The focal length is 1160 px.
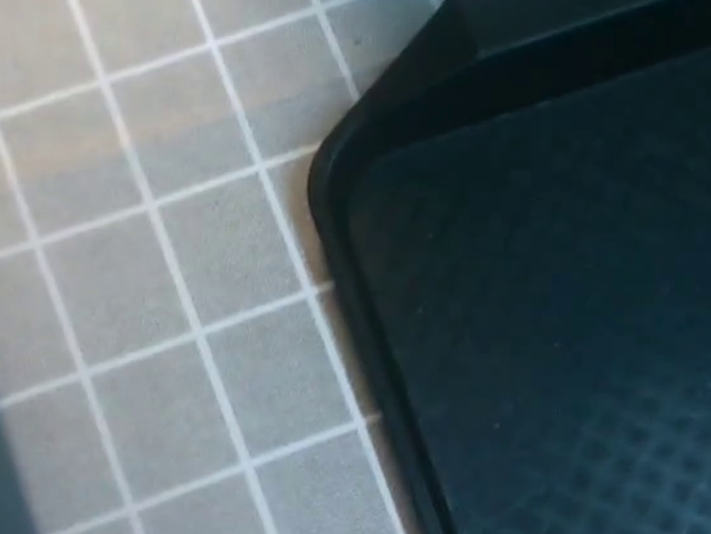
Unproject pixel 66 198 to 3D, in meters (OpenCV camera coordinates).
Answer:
(-0.098, -0.023, 0.408)

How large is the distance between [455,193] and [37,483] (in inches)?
6.66

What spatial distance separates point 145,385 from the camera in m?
0.39

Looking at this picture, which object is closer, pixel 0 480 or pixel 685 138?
pixel 685 138

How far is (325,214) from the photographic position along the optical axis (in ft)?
1.28

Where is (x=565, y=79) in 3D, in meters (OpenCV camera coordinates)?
(0.073, -0.065, 0.405)

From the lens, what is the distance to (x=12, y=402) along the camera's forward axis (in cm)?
39.2

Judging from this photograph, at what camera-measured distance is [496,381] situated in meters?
0.39

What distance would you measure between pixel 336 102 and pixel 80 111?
0.289ft

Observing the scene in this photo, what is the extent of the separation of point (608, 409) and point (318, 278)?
0.11 metres

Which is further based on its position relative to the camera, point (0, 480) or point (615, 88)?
point (0, 480)

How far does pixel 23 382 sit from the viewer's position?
394mm

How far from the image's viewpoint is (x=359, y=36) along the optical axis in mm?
420

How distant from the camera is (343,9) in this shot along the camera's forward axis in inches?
16.65

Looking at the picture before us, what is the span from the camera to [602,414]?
0.38 metres

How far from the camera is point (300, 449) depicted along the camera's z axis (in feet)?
1.27

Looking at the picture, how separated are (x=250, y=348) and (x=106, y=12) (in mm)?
131

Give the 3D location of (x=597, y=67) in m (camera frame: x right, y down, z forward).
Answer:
(0.084, -0.069, 0.405)

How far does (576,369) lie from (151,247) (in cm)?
15.0

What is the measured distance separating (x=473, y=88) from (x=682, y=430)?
13.4 centimetres
